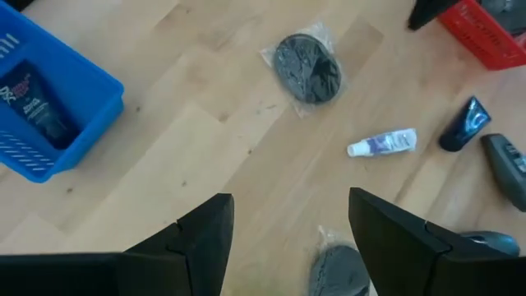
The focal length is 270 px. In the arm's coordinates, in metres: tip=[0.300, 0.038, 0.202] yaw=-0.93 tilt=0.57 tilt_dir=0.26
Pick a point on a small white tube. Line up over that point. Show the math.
Small white tube: pixel (397, 141)
Going straight down, the gripper lands at: (233, 197)
Gap right in the image ≈ 0.208 m
Gap up in the image ≈ 0.071 m
Image right, in the arm's axes = (cos(yaw), sin(yaw)) = (cos(-0.93), sin(-0.93)) = (0.598, -0.802)
Image up, in the arm's axes = (-sin(yaw), cos(yaw)) = (0.802, 0.598)
Move = gap right × image right + gap up × image up = 0.208 × (0.598, -0.802) + 0.071 × (0.802, 0.598) = (0.181, -0.124) m
New position = tip + move = (0.300, 0.038) + (0.181, -0.124) = (0.481, -0.086) m
Distance to move = √(0.181² + (-0.124)²) = 0.219 m
Lined up already (within 0.02 m)? 0.219 ≥ 0.02, so no
